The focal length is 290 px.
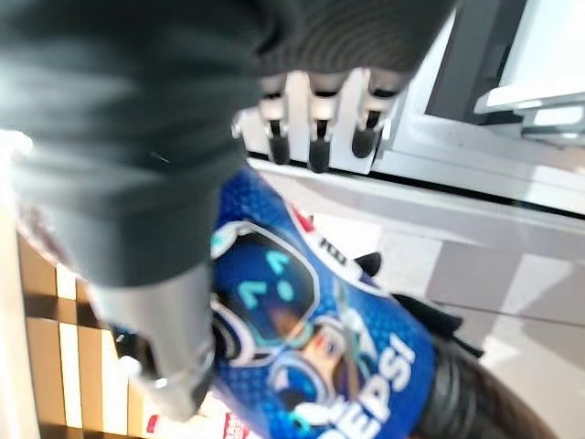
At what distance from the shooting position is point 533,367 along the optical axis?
251 mm

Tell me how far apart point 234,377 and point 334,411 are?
1.19 inches

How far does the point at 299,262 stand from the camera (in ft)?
0.288

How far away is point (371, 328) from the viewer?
87mm

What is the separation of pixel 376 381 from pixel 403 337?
16 millimetres

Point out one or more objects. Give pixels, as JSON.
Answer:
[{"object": "label", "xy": [311, 338]}]

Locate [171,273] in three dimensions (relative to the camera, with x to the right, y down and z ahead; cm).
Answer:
(-2.4, 0.9, 6.4)

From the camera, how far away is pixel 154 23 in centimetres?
4.2

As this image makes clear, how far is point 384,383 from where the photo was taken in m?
0.084

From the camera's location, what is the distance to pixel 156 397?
80 mm

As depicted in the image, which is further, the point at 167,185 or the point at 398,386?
the point at 398,386

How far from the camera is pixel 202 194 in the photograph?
60mm

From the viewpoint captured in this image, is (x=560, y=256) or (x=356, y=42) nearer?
(x=356, y=42)

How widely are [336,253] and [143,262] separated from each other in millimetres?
59

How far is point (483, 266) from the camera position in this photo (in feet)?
0.732

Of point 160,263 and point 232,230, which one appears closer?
point 160,263

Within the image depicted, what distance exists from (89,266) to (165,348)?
0.028 meters

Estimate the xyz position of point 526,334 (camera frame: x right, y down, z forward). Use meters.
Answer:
(0.205, 0.084, 0.239)
